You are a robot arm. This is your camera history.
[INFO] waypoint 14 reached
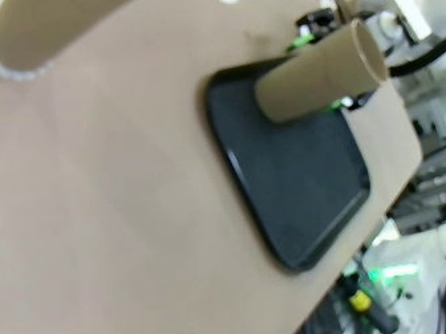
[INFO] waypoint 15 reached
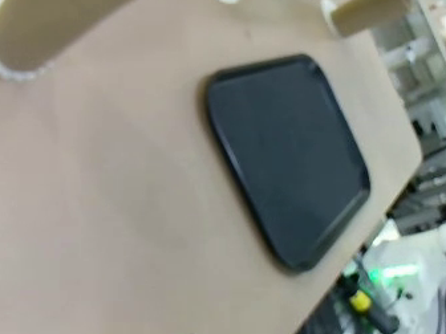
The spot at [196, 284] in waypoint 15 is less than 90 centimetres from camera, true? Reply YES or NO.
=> YES.
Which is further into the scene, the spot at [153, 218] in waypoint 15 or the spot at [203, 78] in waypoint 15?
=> The spot at [203, 78] in waypoint 15.
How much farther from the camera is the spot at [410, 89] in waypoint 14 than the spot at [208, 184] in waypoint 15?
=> 201.6 centimetres.
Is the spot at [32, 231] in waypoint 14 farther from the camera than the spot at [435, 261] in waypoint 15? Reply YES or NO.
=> NO.
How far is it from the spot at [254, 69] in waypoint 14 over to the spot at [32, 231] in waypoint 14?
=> About 38.6 centimetres.
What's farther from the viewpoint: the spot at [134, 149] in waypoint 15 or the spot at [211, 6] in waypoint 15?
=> The spot at [211, 6] in waypoint 15.
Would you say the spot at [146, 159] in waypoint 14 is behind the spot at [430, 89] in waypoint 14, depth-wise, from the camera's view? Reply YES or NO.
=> NO.
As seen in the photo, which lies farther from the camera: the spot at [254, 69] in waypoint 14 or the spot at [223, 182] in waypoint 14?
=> The spot at [254, 69] in waypoint 14.
